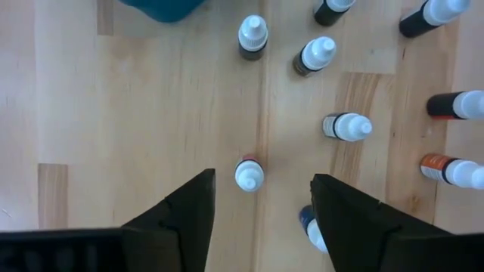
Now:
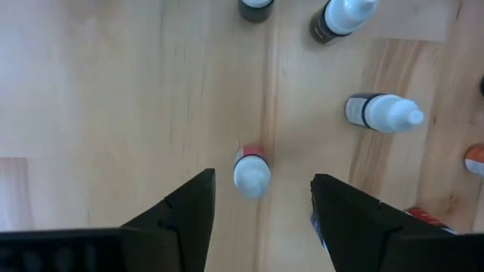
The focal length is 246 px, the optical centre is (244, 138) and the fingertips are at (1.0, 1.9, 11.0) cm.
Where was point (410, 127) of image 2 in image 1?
[365, 135]
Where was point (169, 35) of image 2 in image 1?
[186, 70]
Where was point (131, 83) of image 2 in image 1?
[156, 107]
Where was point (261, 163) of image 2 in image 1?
[256, 164]
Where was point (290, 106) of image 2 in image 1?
[280, 122]
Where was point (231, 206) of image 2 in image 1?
[233, 206]
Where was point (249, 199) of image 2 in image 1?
[248, 199]
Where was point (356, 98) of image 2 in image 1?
[330, 116]
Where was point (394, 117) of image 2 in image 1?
[353, 128]
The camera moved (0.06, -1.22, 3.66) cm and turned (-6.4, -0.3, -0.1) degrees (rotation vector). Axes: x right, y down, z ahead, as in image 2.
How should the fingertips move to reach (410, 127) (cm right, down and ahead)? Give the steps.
Match in image 1: (365, 135)
Lens distortion: small
Corrected for the turn = (365, 135) rotated by (6.4, 0.3, 0.1) degrees = (368, 108)
Parallax in x = 368 - 410 = -42 px
Pixels from centre = 368 - 244 = 124 px
Depth = (focal length * move right - pixels from centre * move ahead) / parallax = (246 * 0.06 - 124 * 3.66) / (-42) = (14.76 - 453.84) / (-42) = -439.08 / (-42) = 10.5 cm
Right of the camera = (x - centre x) * depth / focal length = (410 - 244) * 10.5 / 246 = 7.1 cm
Down from the camera = (y - centre y) * depth / focal length = (127 - 138) * 10.5 / 246 = -0.5 cm
Offset = (right, down, depth) - fingertips = (7.1, -0.5, 10.5) - (1.0, 1.9, 11.0) = (6.1, -2.4, -0.5) cm
Would closing now pinch that exact spot? no
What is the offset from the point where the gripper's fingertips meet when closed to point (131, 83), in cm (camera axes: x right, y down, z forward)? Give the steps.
Match in image 1: (156, 107)
Lens distortion: small
Corrected for the turn = (156, 107) rotated by (6.4, 0.3, 0.1) degrees = (156, 78)
Parallax in x = 156 - 131 = 25 px
Pixels from centre = 156 - 244 = -88 px
Depth = (focal length * move right - pixels from centre * move ahead) / parallax = (246 * 0.06 - (-88) * 3.66) / 25 = (14.76 - (-322.08)) / 25 = 336.84 / 25 = 13.5 cm
Right of the camera = (x - centre x) * depth / focal length = (131 - 244) * 13.5 / 246 = -6.2 cm
Down from the camera = (y - centre y) * depth / focal length = (83 - 138) * 13.5 / 246 = -3.0 cm
Offset = (right, down, depth) - fingertips = (-6.2, -3.0, 13.5) - (1.0, 1.9, 11.0) = (-7.2, -4.9, 2.5) cm
Would closing now pinch that exact spot? no
